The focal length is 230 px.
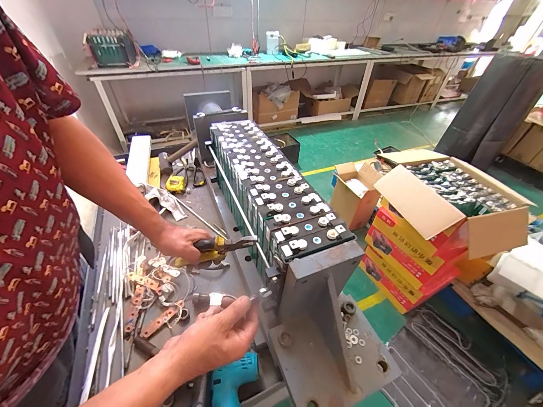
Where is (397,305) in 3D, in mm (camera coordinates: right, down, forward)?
(725, 587, 1313)

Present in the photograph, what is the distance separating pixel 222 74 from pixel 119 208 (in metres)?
2.114

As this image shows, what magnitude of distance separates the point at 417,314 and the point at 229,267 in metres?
1.202

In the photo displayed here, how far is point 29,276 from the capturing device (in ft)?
0.764

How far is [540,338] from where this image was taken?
3.419ft

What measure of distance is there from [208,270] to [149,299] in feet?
0.535

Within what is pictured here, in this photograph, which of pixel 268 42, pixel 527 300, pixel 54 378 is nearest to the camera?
pixel 54 378

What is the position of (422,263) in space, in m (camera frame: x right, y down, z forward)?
(0.698, 0.276, 1.057)

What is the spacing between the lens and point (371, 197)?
1.499 m

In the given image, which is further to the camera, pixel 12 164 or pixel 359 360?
pixel 359 360

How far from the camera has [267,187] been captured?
0.477m

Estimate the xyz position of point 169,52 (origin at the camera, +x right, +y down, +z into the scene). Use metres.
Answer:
(-0.955, -1.415, 2.145)

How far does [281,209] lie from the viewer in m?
0.434

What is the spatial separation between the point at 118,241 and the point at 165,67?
6.180ft

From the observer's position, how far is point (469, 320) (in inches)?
47.16

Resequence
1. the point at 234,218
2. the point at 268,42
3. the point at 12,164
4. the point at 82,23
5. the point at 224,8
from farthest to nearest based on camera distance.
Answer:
1. the point at 268,42
2. the point at 224,8
3. the point at 82,23
4. the point at 234,218
5. the point at 12,164

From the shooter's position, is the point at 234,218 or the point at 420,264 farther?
the point at 420,264

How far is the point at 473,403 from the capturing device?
98.4 cm

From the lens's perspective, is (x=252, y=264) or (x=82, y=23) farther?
(x=82, y=23)

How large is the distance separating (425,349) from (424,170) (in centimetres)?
89.2

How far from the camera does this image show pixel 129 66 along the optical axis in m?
1.886

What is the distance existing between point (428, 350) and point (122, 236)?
1467 mm

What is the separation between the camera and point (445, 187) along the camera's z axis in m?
0.980
